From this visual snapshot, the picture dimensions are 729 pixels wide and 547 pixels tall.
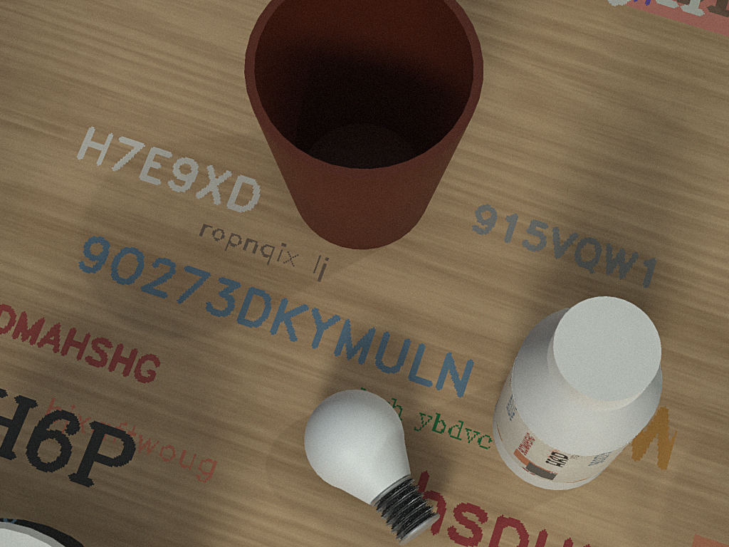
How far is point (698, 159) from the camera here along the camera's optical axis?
0.538m

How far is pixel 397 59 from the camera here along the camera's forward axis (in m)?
0.493

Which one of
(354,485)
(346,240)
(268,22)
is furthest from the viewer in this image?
(346,240)

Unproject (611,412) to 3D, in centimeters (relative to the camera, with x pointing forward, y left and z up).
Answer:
(41.6, -7.0, -3.9)

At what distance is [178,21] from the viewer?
0.553 metres

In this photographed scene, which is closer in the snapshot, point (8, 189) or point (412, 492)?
point (412, 492)

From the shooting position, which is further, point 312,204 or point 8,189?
point 8,189

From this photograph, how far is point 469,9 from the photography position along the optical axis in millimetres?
556

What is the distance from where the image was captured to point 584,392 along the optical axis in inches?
15.81

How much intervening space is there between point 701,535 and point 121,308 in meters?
0.216

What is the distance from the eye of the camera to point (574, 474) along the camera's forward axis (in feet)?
1.546

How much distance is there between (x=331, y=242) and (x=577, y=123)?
10.2 cm

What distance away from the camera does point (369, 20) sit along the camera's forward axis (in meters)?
0.476

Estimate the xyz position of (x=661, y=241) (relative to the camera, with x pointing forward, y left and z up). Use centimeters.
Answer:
(52.8, -10.7, 1.1)

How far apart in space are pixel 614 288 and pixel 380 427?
106 mm

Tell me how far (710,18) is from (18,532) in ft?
1.055

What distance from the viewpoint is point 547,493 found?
500 mm
